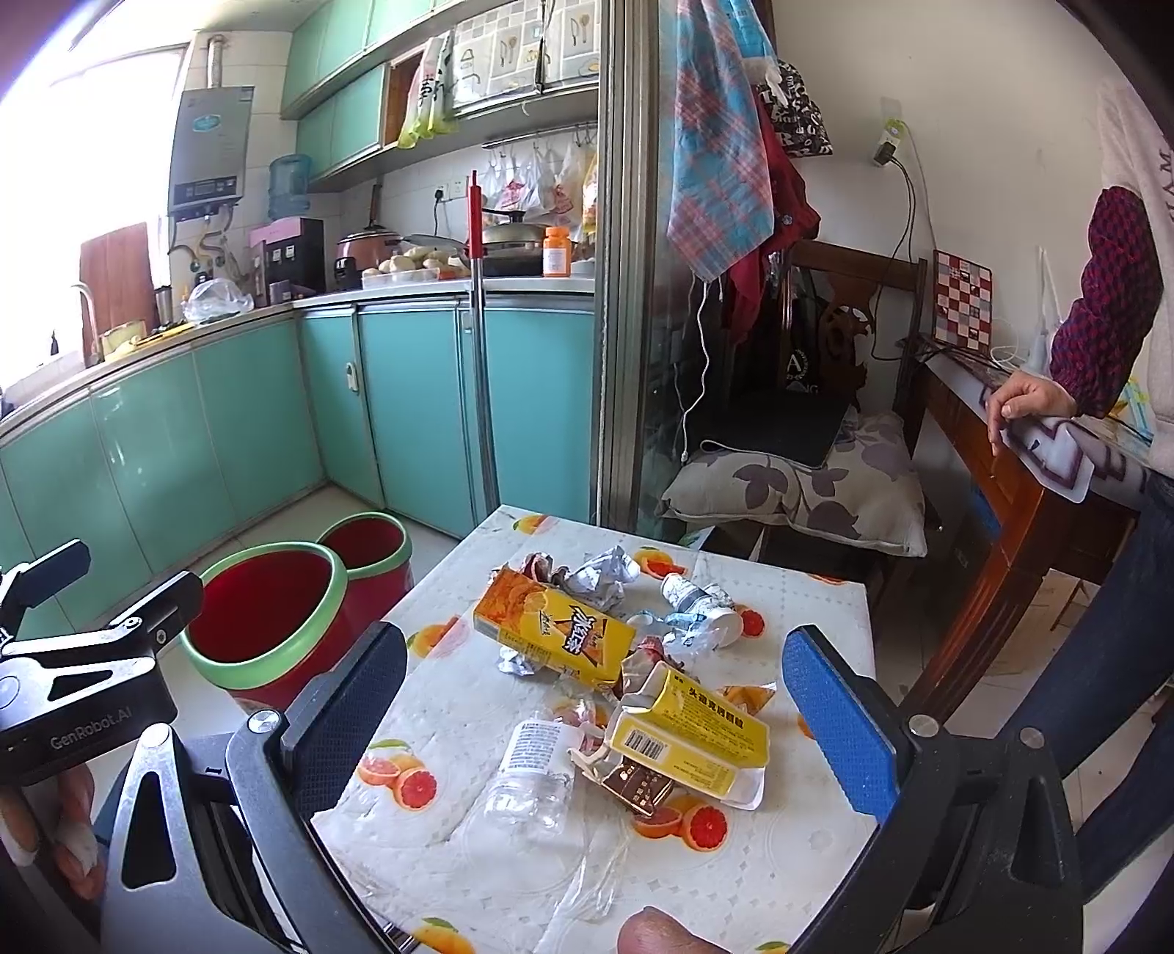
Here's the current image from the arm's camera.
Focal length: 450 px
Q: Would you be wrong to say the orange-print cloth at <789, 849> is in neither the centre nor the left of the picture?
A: no
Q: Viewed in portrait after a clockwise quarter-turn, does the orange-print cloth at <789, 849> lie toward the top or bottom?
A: bottom
